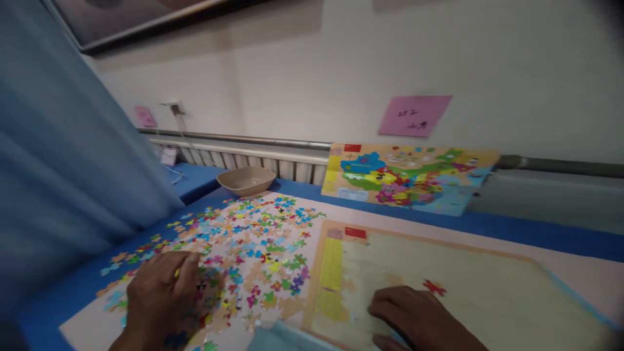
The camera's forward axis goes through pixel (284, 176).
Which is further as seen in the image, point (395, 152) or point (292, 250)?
point (395, 152)

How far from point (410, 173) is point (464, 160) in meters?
0.130

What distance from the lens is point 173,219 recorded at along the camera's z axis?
49.7 centimetres

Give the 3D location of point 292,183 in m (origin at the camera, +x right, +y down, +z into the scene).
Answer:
(0.038, 0.041, 0.715)

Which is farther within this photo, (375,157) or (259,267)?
(375,157)

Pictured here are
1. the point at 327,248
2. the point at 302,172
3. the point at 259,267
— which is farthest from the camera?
the point at 302,172

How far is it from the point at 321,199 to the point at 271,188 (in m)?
0.217

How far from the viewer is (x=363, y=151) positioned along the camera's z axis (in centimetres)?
51.9

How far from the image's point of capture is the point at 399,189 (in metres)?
0.511

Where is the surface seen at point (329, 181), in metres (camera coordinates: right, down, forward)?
(0.179, 0.022, 0.604)

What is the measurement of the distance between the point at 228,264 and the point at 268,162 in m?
0.536

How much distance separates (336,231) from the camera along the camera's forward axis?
422mm

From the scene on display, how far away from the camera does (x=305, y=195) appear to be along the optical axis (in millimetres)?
603

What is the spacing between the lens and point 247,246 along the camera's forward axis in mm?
391

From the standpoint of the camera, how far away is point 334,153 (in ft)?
1.815

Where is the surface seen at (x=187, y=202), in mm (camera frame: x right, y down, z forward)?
(-361, 127, 579)

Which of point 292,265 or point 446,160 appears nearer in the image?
point 292,265

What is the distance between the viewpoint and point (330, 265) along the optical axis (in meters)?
0.336

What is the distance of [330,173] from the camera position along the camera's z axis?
0.594 m

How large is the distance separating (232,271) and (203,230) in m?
0.178

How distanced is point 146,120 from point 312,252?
1261 mm

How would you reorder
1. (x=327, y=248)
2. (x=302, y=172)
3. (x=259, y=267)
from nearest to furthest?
1. (x=259, y=267)
2. (x=327, y=248)
3. (x=302, y=172)

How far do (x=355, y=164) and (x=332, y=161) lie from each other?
0.078 metres
